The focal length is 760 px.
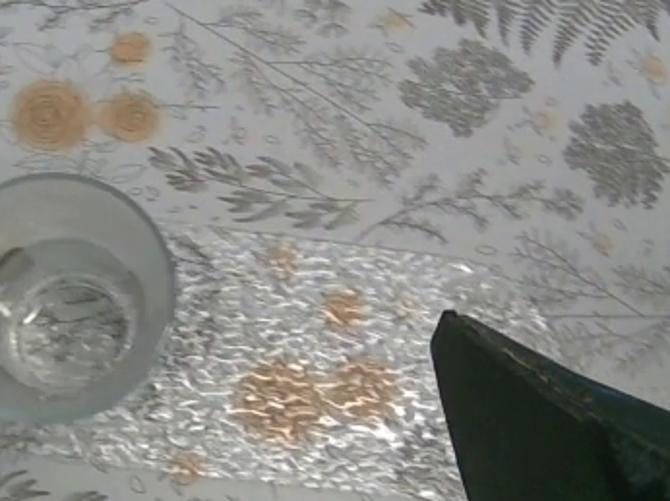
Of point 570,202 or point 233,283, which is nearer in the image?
point 233,283

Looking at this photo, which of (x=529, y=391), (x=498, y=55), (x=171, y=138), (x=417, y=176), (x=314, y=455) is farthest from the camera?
(x=498, y=55)

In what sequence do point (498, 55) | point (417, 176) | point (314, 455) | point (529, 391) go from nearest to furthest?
point (529, 391), point (314, 455), point (417, 176), point (498, 55)

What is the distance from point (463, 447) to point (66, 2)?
33.9 centimetres

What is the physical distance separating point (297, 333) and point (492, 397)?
9.68 inches

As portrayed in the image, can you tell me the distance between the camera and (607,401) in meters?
0.105

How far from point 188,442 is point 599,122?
27.9 centimetres

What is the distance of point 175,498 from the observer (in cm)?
33.5

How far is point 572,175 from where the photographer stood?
0.426 m

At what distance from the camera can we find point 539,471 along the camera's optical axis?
0.109 metres

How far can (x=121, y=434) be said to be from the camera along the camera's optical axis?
1.103 feet

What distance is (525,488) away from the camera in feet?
0.372

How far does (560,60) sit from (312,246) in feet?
0.598

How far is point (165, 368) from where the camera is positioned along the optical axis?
1.143 feet

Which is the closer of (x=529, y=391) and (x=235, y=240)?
(x=529, y=391)

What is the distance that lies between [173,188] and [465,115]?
16.3cm

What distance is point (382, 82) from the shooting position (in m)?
0.415

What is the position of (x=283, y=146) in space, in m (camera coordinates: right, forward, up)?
(-0.027, 0.392, 0.054)

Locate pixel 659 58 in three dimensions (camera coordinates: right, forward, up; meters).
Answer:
(0.182, 0.459, 0.109)

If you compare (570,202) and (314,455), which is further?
(570,202)

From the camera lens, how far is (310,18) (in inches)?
16.35

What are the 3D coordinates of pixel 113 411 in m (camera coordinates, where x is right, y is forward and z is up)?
(-0.101, 0.337, -0.073)

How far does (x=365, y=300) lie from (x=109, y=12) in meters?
0.202
